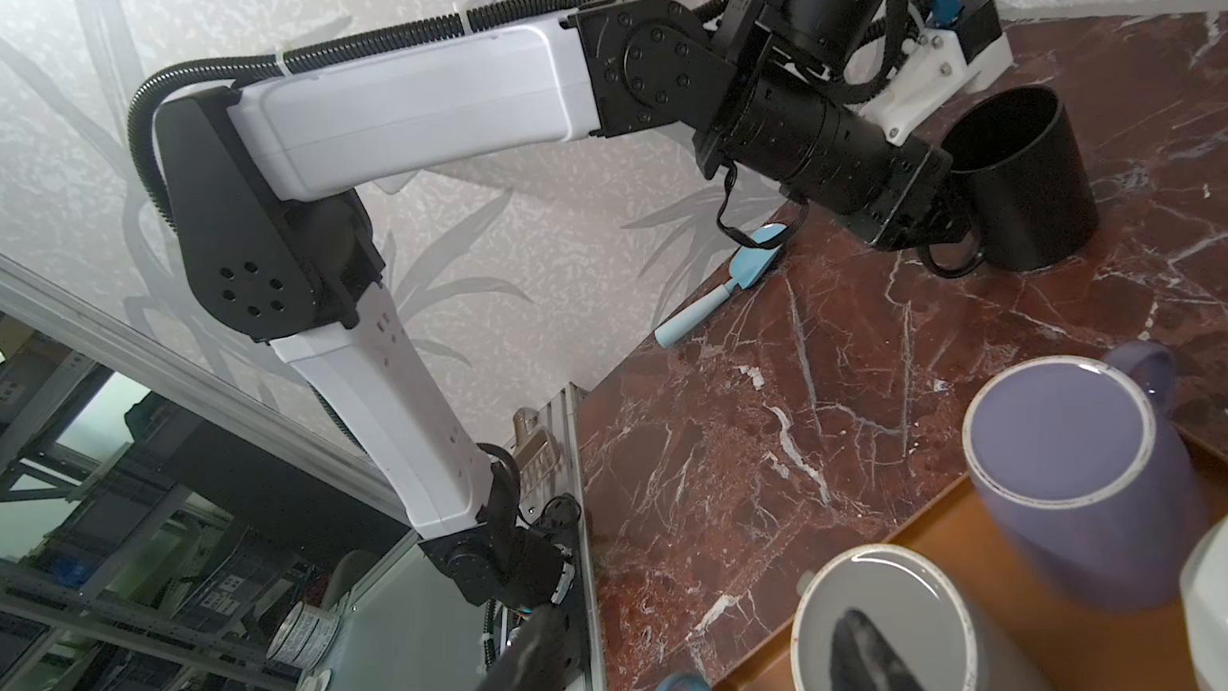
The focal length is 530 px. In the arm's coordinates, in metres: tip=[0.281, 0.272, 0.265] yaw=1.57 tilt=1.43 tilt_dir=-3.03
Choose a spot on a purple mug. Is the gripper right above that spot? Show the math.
Purple mug: pixel (1074, 475)
Spot straight below the gripper: below the image
Offset right in the image ~ 0.079 m
Offset up in the image ~ 0.096 m
Image right, in the arm's axes = (cos(yaw), sin(yaw)) = (cos(1.57), sin(1.57)) = (0.001, 1.000)
Image up, in the arm's axes = (-sin(yaw), cos(yaw)) = (-1.000, 0.001)
Move = offset right * image right + offset up * image up = 0.079 * (0.001, 1.000) + 0.096 * (-1.000, 0.001) = (-0.096, 0.079) m
New position = tip + move = (0.281, 0.272) + (-0.096, 0.079) = (0.185, 0.351) m
Length of the move = sqrt((-0.096)**2 + 0.079**2) = 0.124 m
Lined up (within 0.02 m)? 0.124 >= 0.02, so no
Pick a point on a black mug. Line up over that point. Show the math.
Black mug: pixel (1017, 178)
Spot straight below the gripper: below the image
Offset right in the image ~ 0.150 m
Offset up in the image ~ 0.290 m
Image right, in the arm's axes = (cos(yaw), sin(yaw)) = (cos(1.57), sin(1.57)) = (0.001, 1.000)
Image up, in the arm's axes = (-sin(yaw), cos(yaw)) = (-1.000, 0.001)
Move = offset right * image right + offset up * image up = 0.150 * (0.001, 1.000) + 0.290 * (-1.000, 0.001) = (-0.290, 0.150) m
New position = tip + move = (0.281, 0.272) + (-0.290, 0.150) = (-0.009, 0.422) m
Length of the move = sqrt((-0.290)**2 + 0.150**2) = 0.326 m
Lined up already (within 0.02 m)? 0.326 >= 0.02, so no
